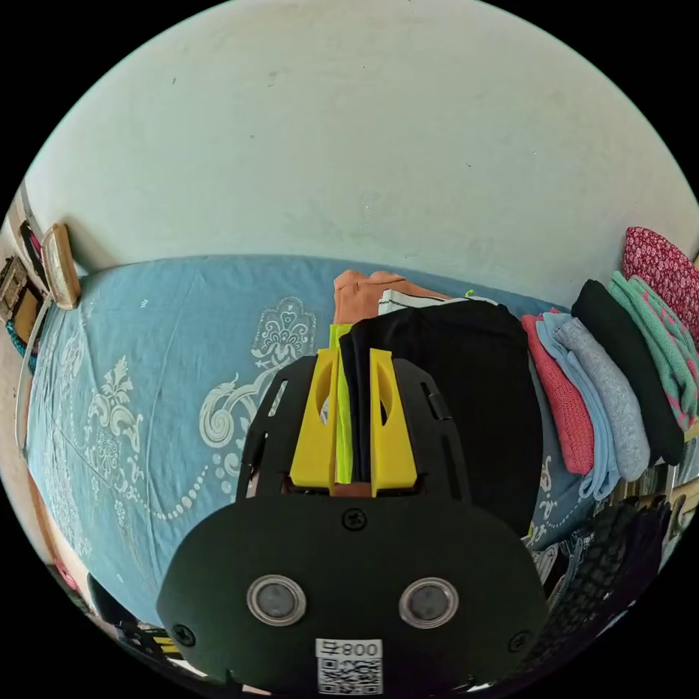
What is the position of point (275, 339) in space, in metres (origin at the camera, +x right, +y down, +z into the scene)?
(-0.120, -0.016, 0.327)

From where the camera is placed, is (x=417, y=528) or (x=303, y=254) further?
(x=303, y=254)

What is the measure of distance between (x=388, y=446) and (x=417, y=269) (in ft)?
1.387

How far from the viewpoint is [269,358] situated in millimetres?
313

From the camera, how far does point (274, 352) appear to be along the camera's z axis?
31.7 centimetres

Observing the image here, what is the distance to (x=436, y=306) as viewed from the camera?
10.49 inches

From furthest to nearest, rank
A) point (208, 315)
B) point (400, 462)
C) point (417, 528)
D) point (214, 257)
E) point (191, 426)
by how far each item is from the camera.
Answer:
point (214, 257) > point (208, 315) > point (191, 426) > point (400, 462) > point (417, 528)

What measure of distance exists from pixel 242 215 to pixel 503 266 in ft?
1.775

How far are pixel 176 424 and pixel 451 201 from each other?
0.573m

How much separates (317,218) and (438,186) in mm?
214

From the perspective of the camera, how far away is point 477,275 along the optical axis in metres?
0.397

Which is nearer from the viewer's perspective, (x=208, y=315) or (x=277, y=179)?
(x=277, y=179)

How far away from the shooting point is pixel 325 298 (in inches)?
14.46

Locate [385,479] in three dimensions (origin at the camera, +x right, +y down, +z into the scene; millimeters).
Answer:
(11, 41, 58)

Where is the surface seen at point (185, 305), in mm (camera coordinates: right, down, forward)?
(-327, -90, 344)

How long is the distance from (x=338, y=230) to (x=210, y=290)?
277 millimetres

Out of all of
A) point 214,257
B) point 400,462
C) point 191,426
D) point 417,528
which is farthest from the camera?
point 214,257

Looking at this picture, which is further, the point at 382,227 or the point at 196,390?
the point at 382,227

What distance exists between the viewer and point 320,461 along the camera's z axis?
2.48 inches

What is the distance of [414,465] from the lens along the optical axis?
0.061 m

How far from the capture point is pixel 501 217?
0.891 feet

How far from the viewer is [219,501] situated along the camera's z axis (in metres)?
0.216

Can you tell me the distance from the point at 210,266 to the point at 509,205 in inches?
23.66
